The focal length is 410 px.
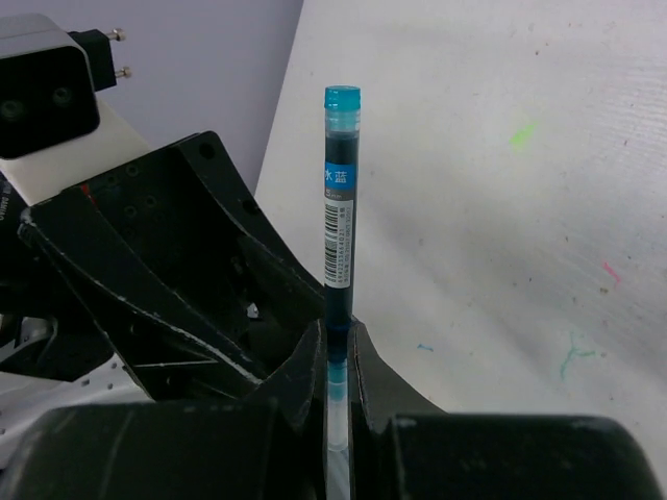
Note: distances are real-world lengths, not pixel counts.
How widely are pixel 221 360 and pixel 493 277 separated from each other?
0.180 meters

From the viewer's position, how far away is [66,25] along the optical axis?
0.458 metres

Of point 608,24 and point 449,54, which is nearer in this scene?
point 608,24

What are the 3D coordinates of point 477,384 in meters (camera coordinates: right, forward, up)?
(0.088, 0.264, -0.083)

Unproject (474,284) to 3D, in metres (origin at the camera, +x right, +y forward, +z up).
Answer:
(0.088, 0.272, -0.019)

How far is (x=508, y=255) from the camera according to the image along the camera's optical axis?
0.826 feet

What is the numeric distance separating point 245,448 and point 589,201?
9.01 inches

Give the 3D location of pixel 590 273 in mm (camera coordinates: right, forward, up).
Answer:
(128, 210, -9)

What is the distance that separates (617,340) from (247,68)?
0.548 metres

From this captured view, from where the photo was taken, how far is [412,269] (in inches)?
12.75

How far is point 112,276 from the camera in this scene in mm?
149

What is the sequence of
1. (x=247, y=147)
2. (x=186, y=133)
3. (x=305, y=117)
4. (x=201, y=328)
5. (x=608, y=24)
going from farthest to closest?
(x=247, y=147) > (x=186, y=133) > (x=305, y=117) > (x=608, y=24) > (x=201, y=328)

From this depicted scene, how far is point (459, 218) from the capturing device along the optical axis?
287mm

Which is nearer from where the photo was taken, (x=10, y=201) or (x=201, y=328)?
(x=201, y=328)

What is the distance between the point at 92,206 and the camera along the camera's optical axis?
155mm

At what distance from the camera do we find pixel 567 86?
0.740ft

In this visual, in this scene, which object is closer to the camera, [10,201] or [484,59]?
[10,201]

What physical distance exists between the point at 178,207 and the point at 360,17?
0.325 m

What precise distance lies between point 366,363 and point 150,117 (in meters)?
0.554

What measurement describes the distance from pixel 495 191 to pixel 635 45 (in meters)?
0.099

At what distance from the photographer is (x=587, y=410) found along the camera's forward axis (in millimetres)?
208

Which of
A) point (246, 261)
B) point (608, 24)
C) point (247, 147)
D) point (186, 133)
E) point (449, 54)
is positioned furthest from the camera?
point (247, 147)

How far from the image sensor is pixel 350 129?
0.109 metres
